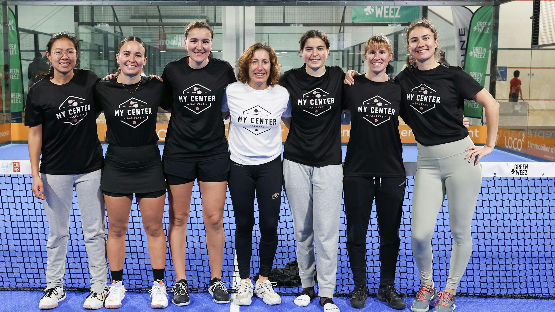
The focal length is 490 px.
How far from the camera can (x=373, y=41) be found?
10.5ft

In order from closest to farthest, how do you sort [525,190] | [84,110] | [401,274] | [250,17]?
[84,110]
[401,274]
[525,190]
[250,17]

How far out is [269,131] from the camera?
10.6 feet

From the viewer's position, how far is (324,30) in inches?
467

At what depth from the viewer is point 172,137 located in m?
3.26

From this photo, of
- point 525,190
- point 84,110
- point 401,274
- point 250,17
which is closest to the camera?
point 84,110

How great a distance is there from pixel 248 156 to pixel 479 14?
9.61 m

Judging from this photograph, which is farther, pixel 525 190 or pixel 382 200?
pixel 525 190

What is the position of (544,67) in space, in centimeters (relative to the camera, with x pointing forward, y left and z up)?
(1003, -543, 181)

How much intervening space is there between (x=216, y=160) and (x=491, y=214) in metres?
3.86

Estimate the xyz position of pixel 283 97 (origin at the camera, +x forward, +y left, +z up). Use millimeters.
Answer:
(3257, -37, 390)

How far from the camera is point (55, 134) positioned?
3.17 m

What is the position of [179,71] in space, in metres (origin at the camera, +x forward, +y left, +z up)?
(3.30, 0.66, 0.57)

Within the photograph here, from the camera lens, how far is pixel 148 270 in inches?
158

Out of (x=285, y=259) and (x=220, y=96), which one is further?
(x=285, y=259)

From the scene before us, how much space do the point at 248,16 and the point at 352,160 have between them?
25.7 feet

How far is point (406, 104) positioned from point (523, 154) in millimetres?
8563

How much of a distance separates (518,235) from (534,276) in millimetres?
1088

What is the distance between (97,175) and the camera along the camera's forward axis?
3264mm

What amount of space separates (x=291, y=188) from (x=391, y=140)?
73 centimetres

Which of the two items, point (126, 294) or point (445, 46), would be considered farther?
point (445, 46)

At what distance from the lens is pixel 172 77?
329 cm

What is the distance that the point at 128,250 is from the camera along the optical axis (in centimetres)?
443
